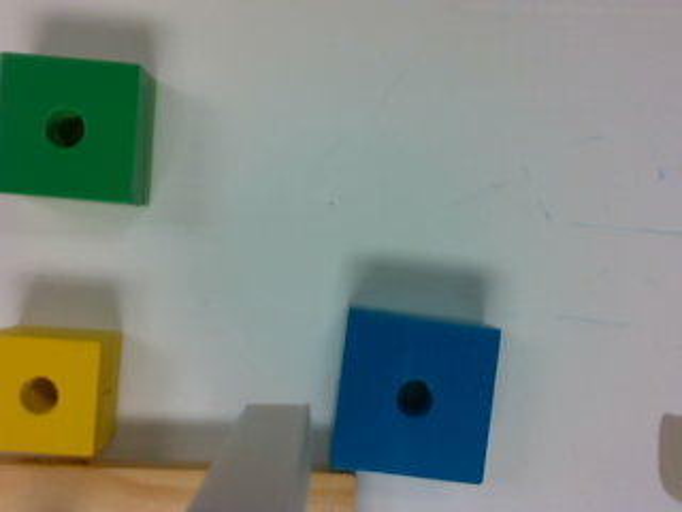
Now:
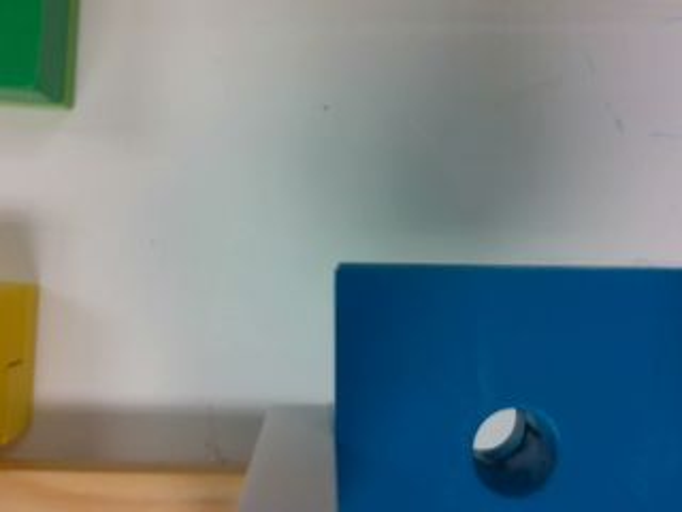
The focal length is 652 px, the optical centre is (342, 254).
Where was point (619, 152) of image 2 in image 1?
[547, 237]
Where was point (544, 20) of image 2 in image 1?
[493, 140]
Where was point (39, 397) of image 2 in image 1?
[121, 415]
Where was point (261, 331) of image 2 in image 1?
[282, 367]
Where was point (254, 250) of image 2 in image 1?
[278, 308]
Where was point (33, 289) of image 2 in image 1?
[118, 335]
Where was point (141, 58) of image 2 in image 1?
[198, 168]
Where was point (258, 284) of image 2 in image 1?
[280, 333]
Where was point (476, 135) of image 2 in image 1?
[441, 224]
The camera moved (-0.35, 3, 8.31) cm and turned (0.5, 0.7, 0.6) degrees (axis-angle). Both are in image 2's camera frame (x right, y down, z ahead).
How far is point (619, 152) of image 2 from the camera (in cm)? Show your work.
Match in image 1: (547, 237)
Lens distortion: small
Corrected for the turn = (547, 237) rotated by (-0.5, -0.7, -0.6) degrees = (538, 241)
Shift in y = 241 - 152 = 89 px
Pixels from centre = 241 - 254 = -13 px
Depth = (focal length * move down - pixels from centre * move ahead) / shift = (652 * 3 - (-13) * 8.31) / 89 = (1956 - (-108.03)) / 89 = 2064.03 / 89 = 23.2 cm
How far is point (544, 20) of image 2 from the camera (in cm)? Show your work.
Match in image 1: (493, 140)
Lens distortion: small
Corrected for the turn = (493, 140) rotated by (-0.5, -0.7, -0.6) degrees = (483, 145)
Shift in y = 145 - 20 = 125 px
Pixels from centre = 145 - 254 = -109 px
Depth = (focal length * move down - pixels from centre * move ahead) / shift = (652 * 3 - (-109) * 8.31) / 125 = (1956 - (-905.79)) / 125 = 2861.79 / 125 = 22.9 cm
